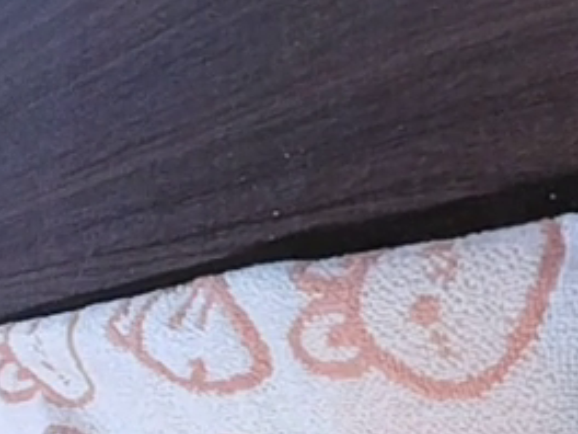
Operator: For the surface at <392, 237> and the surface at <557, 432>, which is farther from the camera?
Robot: The surface at <392, 237>
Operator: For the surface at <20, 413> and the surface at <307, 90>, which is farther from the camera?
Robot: The surface at <20, 413>
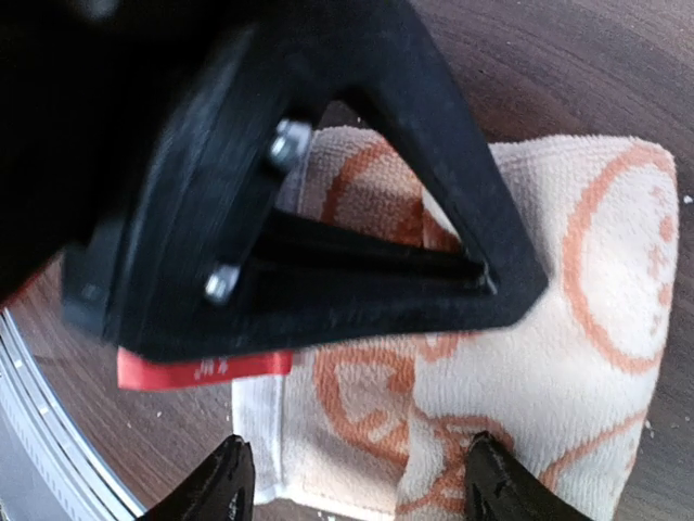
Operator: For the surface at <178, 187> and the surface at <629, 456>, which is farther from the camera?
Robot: The surface at <629, 456>
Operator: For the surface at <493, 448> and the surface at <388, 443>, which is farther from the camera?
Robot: The surface at <388, 443>
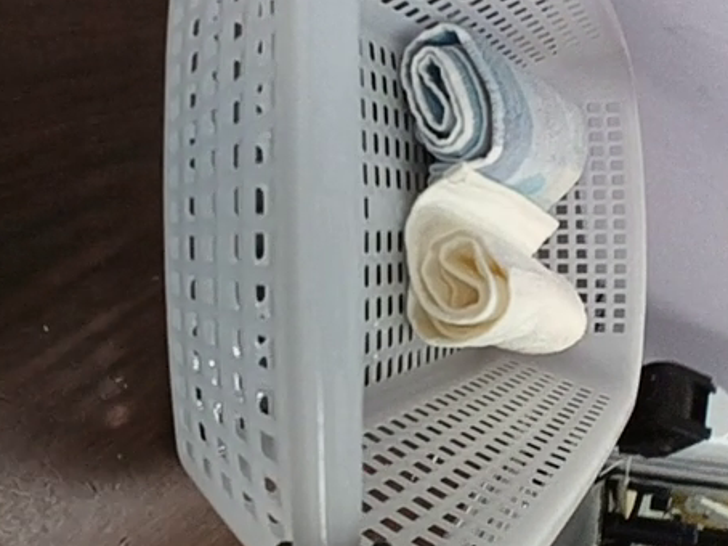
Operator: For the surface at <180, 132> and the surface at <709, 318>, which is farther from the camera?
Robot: The surface at <709, 318>
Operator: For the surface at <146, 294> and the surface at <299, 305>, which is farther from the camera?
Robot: The surface at <146, 294>
